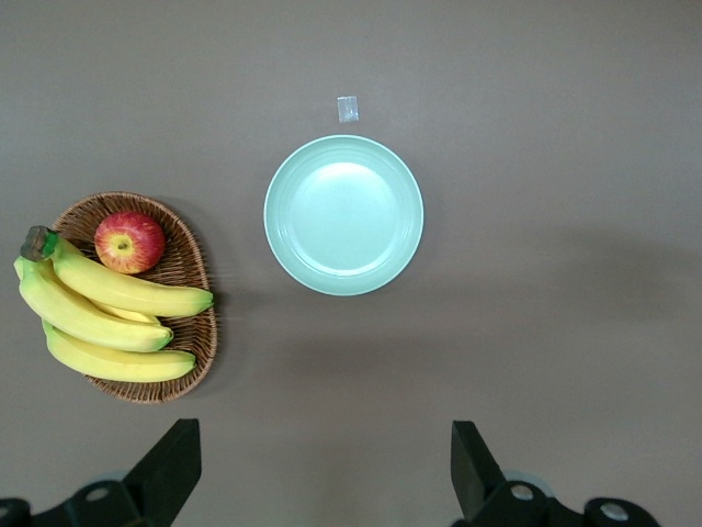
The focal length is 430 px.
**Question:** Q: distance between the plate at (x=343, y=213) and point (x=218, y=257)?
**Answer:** 0.176 m

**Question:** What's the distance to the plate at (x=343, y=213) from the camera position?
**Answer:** 0.543 m

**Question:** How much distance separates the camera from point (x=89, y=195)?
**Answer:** 0.552 m

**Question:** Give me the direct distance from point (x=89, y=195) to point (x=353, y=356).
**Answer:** 0.409 m

